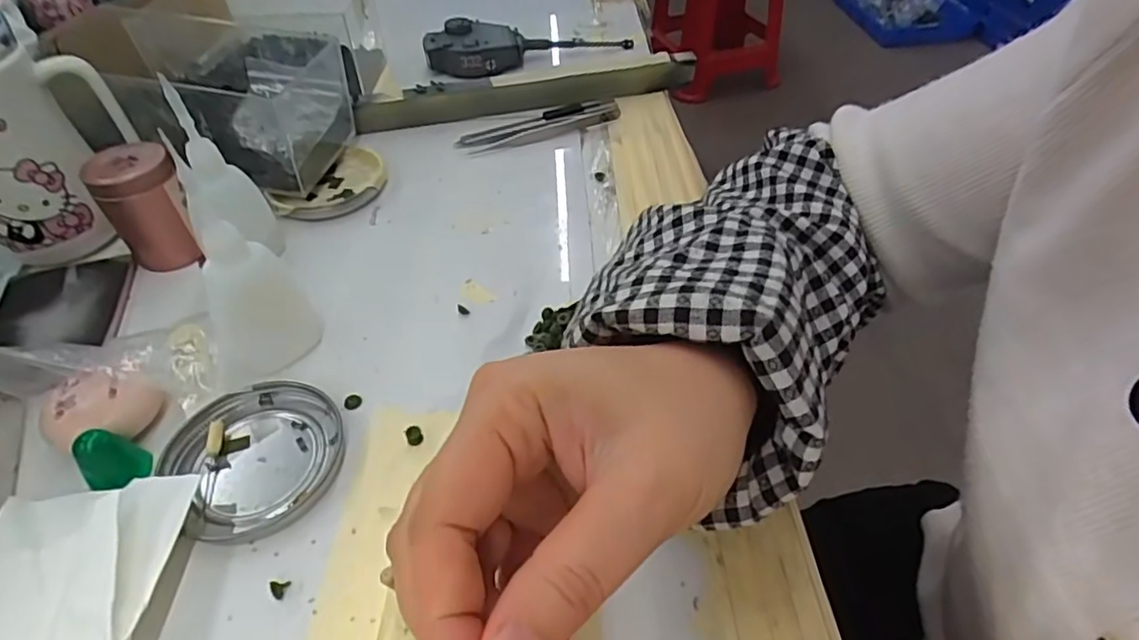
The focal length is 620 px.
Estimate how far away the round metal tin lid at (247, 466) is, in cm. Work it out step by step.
Edge pixels: (158, 461), (343, 461)
Actual span parallel to the image plane ≈ 8.5 cm
Span in pixels = 343 - 158 = 185 px
Depth = focal length * actual span / span in pixels = 620 * 8.5 / 185 = 28.5 cm
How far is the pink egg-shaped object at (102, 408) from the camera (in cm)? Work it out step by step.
Edge pixels: (39, 422), (165, 394)
Actual span parallel to the image plane ≈ 6.1 cm
Span in pixels = sqrt((165 - 39)^2 + (422 - 394)^2) = 129 px
Depth = focal length * actual span / span in pixels = 620 * 6.1 / 129 = 29.3 cm
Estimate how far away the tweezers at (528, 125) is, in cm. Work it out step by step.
Edge pixels: (455, 142), (618, 108)
Actual span parallel to the image plane ≈ 13.1 cm
Span in pixels = sqrt((618 - 455)^2 + (142 - 108)^2) = 167 px
Depth = focal length * actual span / span in pixels = 620 * 13.1 / 167 = 48.6 cm
